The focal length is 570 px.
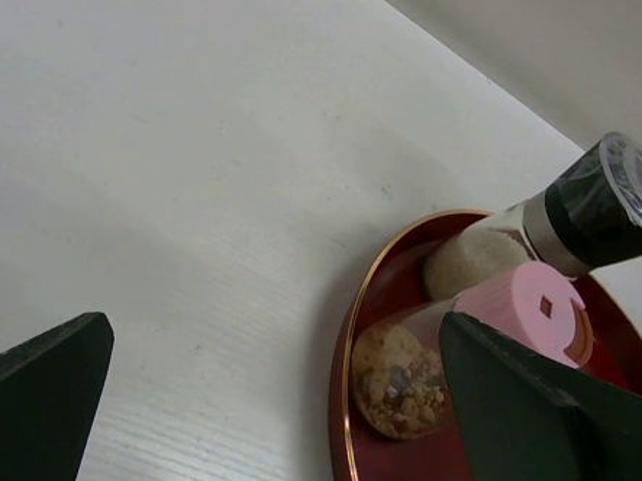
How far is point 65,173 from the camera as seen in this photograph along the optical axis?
264 millimetres

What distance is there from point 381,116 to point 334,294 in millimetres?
164

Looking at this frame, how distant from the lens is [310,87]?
393 mm

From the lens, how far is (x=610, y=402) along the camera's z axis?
8.5cm

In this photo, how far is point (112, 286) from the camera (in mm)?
251

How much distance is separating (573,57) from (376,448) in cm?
44.1

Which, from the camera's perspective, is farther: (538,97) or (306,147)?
(538,97)

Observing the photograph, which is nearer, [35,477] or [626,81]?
[35,477]

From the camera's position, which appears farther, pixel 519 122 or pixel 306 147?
pixel 519 122

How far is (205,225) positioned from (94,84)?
96 mm

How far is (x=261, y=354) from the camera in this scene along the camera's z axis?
277 mm

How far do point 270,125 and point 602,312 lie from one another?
28.5cm

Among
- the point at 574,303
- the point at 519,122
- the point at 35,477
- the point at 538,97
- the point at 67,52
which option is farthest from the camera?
the point at 538,97

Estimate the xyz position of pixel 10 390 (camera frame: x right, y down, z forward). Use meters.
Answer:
(-0.056, 0.027, 0.097)

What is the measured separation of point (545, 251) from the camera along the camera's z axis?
0.296m

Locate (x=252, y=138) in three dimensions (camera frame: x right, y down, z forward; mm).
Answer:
(-41, -61, 341)

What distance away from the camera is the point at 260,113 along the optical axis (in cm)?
35.5

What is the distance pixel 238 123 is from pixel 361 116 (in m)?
0.106

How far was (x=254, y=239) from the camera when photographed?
307mm

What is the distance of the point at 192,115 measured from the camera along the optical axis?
32.4 centimetres

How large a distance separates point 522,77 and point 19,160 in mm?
486

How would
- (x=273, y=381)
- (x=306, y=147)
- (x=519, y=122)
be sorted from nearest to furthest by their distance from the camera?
(x=273, y=381) < (x=306, y=147) < (x=519, y=122)

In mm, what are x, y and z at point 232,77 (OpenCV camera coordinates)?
(-56, -102, 356)
